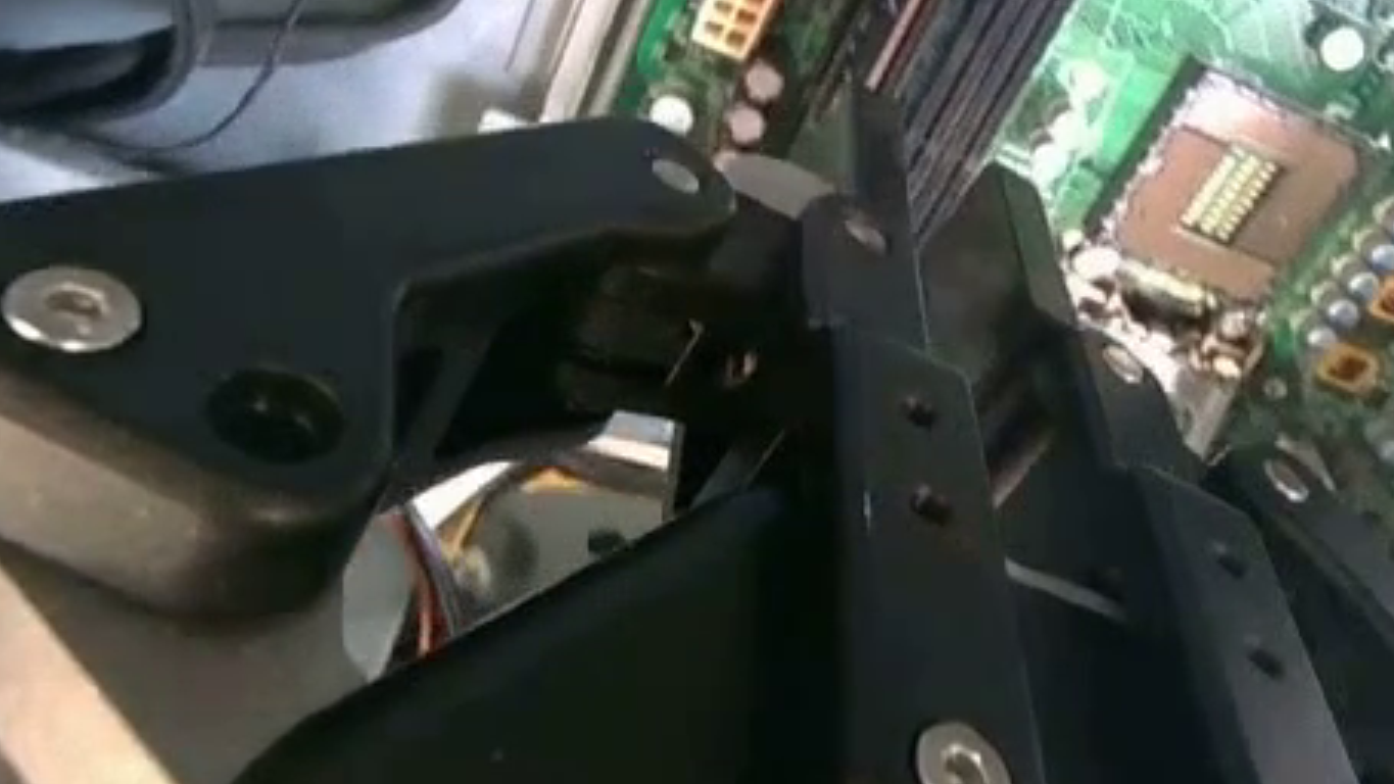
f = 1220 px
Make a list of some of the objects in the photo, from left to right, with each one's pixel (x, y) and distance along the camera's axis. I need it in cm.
1. black cable: [454, 610]; 23.6 cm
2. black cable: [586, 467]; 27.1 cm

